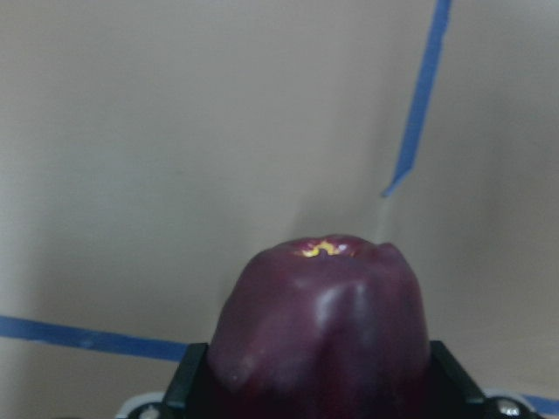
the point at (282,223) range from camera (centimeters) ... 21
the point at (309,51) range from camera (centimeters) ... 21
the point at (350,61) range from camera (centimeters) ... 21
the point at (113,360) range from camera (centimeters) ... 20
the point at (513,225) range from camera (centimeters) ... 23
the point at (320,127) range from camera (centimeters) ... 21
